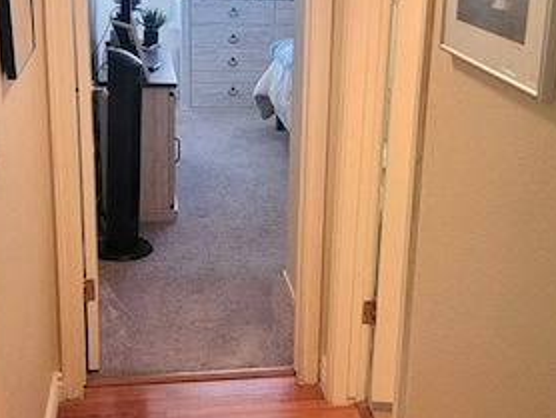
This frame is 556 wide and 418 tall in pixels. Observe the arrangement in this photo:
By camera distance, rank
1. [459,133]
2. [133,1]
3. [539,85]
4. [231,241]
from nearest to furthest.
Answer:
[539,85], [459,133], [231,241], [133,1]

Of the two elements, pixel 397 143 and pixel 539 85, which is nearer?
pixel 539 85

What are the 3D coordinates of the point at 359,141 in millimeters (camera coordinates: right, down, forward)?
(246, -207, 2512)

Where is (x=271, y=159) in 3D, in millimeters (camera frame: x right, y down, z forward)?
(-44, -323, 5324)

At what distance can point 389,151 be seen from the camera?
2541 mm

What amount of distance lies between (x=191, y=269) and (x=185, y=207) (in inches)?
31.5

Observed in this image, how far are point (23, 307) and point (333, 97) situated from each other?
1098 millimetres

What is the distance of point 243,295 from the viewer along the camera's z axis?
11.5 feet

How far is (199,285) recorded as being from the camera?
358cm

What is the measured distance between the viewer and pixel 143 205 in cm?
423

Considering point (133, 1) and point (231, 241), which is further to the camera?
point (133, 1)

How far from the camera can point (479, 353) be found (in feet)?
5.02

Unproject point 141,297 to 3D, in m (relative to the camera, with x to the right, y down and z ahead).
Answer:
(-0.56, 0.36, 3.44)

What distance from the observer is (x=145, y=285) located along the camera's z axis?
140 inches

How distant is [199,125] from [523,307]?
4905 millimetres

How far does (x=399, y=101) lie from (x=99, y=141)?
175 centimetres

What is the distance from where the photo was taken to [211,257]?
386cm

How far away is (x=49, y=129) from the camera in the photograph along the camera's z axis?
2.50 m

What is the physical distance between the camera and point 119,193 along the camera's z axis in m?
3.71

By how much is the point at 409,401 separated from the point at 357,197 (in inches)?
31.2

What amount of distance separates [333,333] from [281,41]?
3.82m

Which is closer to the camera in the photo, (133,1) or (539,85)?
(539,85)

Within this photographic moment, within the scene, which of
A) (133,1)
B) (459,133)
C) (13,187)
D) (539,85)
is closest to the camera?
(539,85)
